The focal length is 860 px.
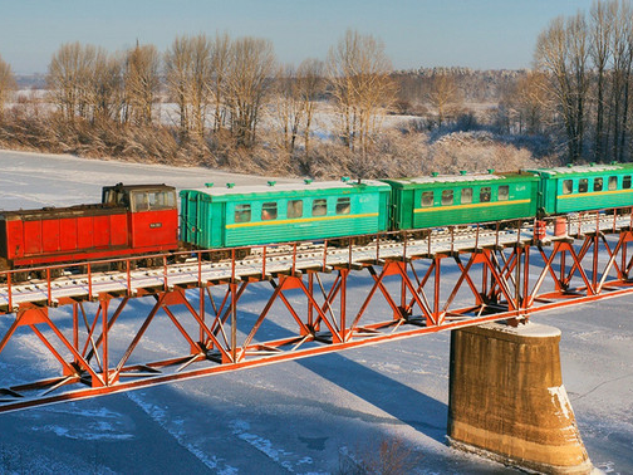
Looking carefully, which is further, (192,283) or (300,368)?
(300,368)

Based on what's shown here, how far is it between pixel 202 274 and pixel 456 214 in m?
15.3

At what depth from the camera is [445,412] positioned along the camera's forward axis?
35099mm

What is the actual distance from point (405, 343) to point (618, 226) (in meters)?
11.4

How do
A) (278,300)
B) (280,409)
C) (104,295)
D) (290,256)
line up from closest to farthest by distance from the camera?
(104,295), (290,256), (280,409), (278,300)

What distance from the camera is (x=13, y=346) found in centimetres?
4006

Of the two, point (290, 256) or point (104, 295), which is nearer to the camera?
point (104, 295)

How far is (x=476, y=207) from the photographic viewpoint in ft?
126

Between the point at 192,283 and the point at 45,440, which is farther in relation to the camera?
the point at 45,440

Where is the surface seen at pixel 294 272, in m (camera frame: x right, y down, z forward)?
(-0.69, 1.08, 27.05)

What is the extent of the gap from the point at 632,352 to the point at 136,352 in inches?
919

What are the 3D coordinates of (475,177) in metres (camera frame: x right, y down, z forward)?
(7.02, -2.64, 38.36)

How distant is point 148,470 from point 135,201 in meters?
9.06

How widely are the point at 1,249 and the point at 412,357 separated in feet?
68.3

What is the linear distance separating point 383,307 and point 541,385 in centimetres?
1671

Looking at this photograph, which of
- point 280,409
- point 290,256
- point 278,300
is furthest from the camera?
point 278,300

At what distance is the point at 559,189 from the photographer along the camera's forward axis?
41405 millimetres

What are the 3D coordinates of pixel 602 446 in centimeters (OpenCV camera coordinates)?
(1056, 773, 3221)

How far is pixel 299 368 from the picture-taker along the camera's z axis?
38.8 meters

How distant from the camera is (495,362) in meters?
32.1

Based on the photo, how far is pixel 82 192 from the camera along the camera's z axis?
76783 millimetres

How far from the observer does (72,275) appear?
82.0ft

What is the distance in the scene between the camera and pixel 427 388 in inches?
1447
